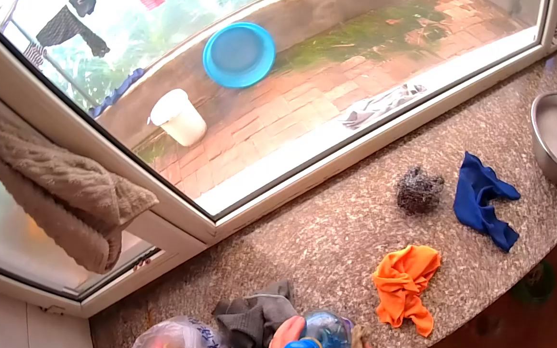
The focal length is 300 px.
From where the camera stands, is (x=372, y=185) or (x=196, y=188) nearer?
(x=372, y=185)

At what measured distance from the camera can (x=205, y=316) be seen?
1.996 feet

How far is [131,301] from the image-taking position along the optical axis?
2.296 feet

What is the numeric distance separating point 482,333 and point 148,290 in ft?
3.83

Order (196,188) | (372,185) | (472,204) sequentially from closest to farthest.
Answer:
1. (472,204)
2. (372,185)
3. (196,188)

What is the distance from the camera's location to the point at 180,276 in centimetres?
68.7

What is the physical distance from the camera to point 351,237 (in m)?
0.60

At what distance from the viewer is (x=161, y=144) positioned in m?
2.32

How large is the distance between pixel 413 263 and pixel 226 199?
17.45 inches

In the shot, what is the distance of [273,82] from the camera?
2163 millimetres

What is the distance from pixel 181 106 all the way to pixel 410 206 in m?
1.72

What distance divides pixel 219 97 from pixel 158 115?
57.0cm

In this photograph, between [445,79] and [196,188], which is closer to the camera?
[445,79]

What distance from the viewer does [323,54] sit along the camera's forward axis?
7.128ft

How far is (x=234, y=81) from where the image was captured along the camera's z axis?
2196 millimetres

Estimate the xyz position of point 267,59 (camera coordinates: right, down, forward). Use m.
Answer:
(-0.089, -0.884, 2.156)

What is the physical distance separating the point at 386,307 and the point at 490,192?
334mm

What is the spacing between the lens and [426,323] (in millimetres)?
441

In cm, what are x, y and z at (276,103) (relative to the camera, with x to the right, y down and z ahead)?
(-1.7, -50.4, 205.3)

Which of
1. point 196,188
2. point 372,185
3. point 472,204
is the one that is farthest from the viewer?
point 196,188

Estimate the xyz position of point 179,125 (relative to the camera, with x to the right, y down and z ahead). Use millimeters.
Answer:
(-693, -346, 1968)

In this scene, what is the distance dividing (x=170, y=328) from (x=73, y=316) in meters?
0.46
